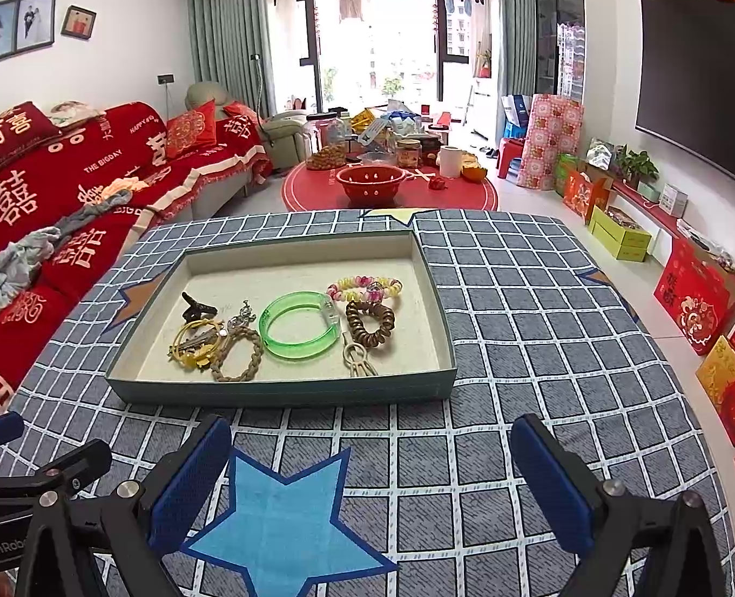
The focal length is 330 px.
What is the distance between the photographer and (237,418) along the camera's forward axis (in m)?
0.23

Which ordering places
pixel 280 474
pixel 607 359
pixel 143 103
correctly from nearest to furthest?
pixel 280 474 < pixel 607 359 < pixel 143 103

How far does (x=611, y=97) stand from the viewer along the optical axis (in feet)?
5.46

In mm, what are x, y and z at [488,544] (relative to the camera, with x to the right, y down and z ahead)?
(71, 142, 144)

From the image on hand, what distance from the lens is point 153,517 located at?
4.5 cm

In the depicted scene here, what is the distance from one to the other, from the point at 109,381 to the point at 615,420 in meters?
0.42

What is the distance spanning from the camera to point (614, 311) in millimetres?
295

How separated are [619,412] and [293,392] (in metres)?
0.26

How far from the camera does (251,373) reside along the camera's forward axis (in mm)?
252

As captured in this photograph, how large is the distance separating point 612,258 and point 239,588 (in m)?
1.98

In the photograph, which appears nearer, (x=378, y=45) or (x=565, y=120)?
(x=565, y=120)

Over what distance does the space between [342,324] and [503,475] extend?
18.6cm

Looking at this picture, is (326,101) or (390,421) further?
(326,101)

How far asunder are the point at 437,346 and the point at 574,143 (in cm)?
254.7

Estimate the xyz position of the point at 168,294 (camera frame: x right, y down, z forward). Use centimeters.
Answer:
(-22.8, -0.8, 33.2)

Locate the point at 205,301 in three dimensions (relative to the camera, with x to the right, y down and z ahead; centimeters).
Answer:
(-18.1, 0.1, 34.0)

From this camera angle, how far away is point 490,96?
3092mm

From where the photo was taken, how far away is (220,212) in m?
2.05

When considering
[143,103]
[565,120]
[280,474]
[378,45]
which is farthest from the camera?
[378,45]

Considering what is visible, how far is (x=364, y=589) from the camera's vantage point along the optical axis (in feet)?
0.42

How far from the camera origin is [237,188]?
1.96 m

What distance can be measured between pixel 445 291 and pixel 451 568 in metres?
0.26
